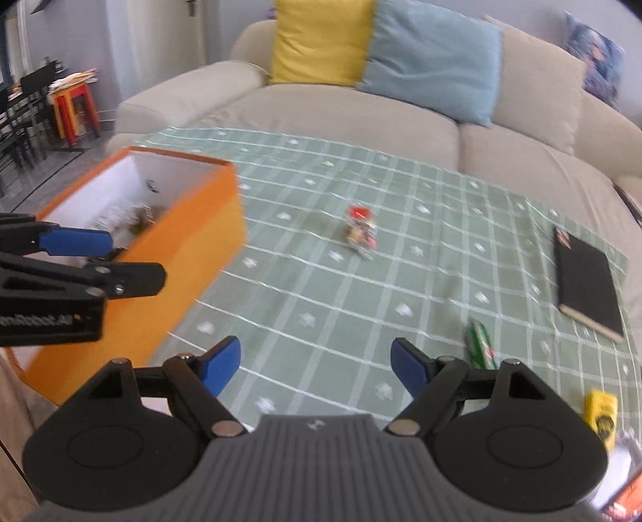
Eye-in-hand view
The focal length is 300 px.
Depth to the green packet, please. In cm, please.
26.7cm
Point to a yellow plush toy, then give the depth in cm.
no yellow plush toy in view
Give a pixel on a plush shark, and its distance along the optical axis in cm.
plush shark not visible
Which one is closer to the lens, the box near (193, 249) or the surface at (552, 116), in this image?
the box near (193, 249)
